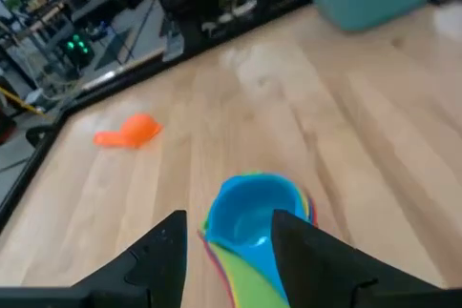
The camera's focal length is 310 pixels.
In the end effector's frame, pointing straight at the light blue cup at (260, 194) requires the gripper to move down.
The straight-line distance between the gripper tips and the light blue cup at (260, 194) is 14 cm.
